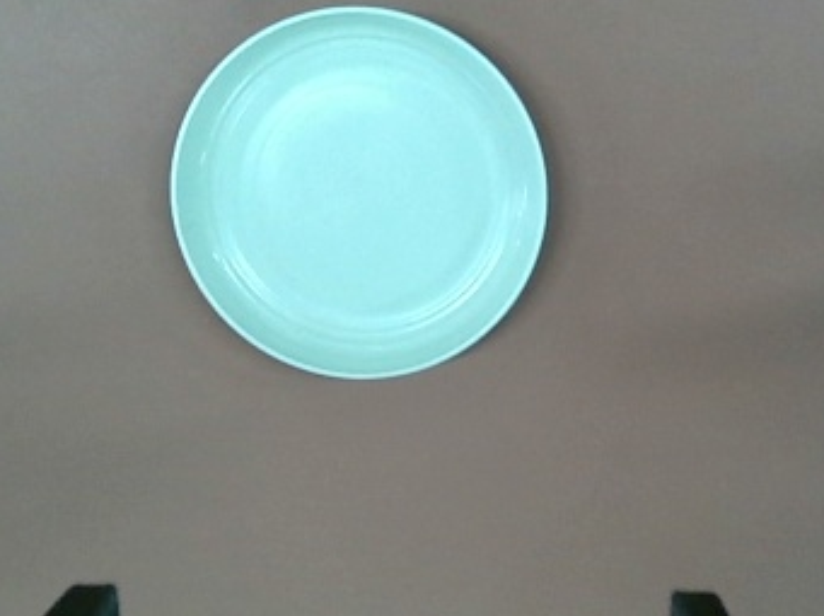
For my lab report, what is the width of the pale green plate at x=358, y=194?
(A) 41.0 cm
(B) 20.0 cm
(B) 20.0 cm
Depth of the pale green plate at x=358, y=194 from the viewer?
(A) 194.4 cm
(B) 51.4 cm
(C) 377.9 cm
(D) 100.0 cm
(B) 51.4 cm
